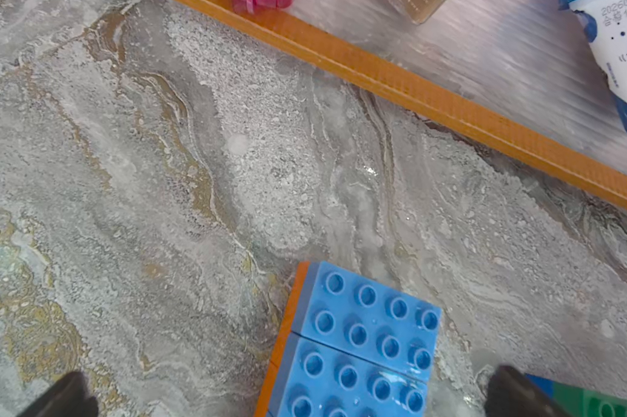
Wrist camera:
(1) Along the gripper's forward direction, how far do the fingertips have left to the blue slab @ 370,321, in m? Round it.
Solution: 0.07
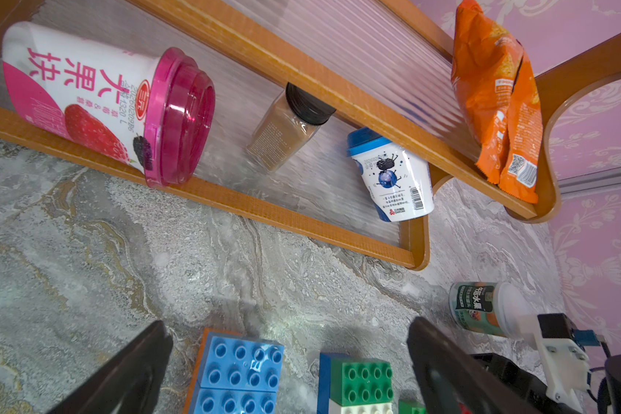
(2) Along the gripper's forward direction, how far do the fingertips have left to the blue block @ 237,373, in m? Round it.
Solution: 0.05
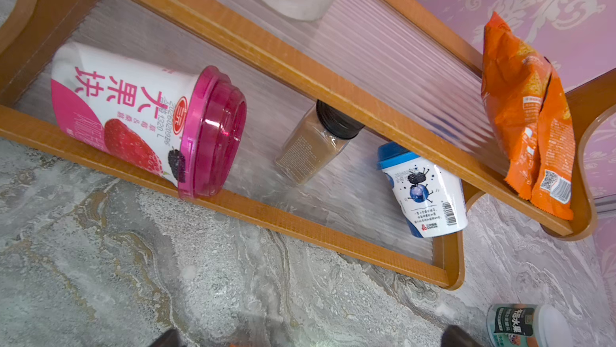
(3) Along the gripper's forward direction, how far do the fingertips have left to the white-lidded jar @ 528,335, in m? Round it.
Solution: 0.16
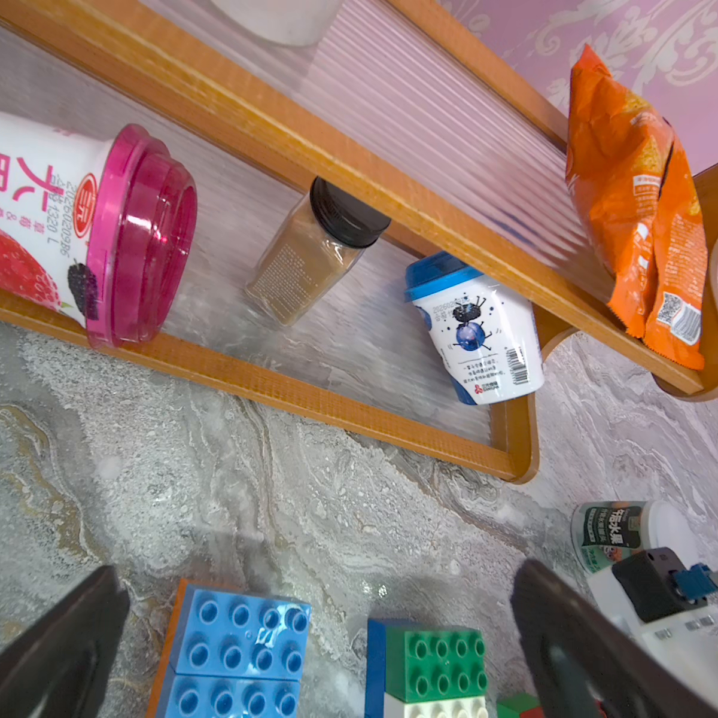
(4) Along the gripper's forward direction, how far do the fingertips have left to the pink-lidded cup @ 17,205, in m? Round it.
Solution: 0.10
